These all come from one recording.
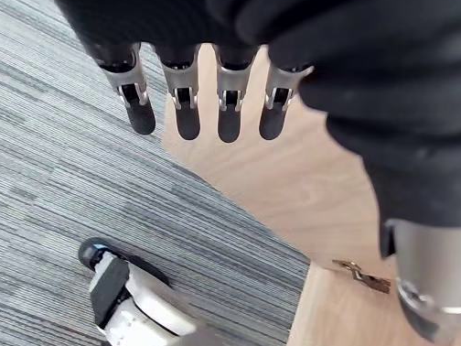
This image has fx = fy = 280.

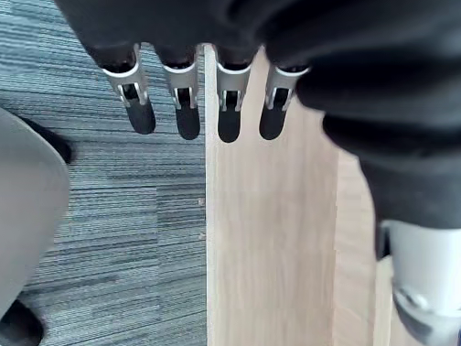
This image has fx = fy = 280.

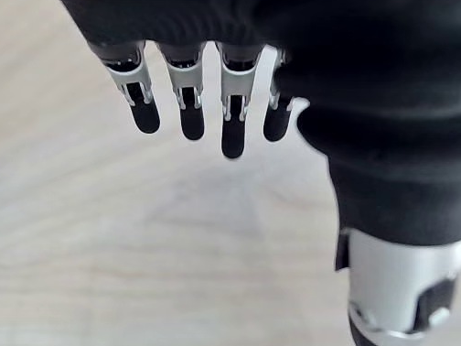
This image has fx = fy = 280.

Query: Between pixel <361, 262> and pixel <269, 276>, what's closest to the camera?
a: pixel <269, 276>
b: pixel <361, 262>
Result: b
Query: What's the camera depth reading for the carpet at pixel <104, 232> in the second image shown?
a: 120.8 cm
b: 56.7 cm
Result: b
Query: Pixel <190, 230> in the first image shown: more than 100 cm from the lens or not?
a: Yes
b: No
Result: b
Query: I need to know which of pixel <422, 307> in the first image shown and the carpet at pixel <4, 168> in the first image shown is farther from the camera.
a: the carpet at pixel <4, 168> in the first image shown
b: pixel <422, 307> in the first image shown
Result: a
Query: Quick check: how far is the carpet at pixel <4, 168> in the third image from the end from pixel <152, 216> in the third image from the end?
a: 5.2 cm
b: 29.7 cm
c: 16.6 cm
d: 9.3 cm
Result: b
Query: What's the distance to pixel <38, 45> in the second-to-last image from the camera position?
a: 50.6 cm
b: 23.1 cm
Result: a
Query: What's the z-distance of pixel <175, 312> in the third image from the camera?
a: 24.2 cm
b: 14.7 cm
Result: a
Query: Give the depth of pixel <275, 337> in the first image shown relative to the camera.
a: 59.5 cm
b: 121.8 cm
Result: a
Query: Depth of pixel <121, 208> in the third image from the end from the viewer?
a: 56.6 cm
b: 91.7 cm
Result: a
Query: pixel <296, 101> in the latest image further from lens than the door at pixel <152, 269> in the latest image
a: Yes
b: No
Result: b
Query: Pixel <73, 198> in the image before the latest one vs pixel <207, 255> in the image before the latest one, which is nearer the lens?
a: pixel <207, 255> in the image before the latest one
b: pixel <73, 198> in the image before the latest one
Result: b
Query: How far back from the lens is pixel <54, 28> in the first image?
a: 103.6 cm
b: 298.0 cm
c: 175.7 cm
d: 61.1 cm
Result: d
